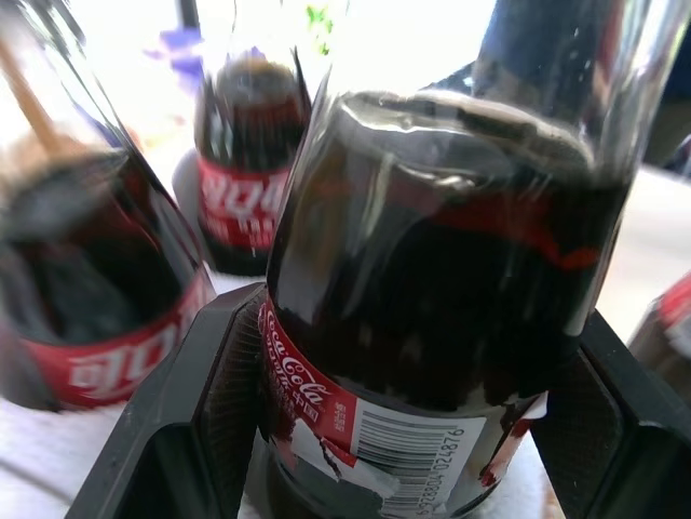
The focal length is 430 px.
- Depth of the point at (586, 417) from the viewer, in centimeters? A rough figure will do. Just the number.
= 6
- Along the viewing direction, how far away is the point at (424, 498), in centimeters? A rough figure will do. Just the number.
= 7
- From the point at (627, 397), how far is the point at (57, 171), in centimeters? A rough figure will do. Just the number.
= 11
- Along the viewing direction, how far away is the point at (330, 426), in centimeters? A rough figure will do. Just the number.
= 6
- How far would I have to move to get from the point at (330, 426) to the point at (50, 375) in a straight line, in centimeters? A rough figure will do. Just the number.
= 9
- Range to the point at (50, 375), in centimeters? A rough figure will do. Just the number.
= 11
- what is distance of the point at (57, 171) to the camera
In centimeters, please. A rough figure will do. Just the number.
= 9
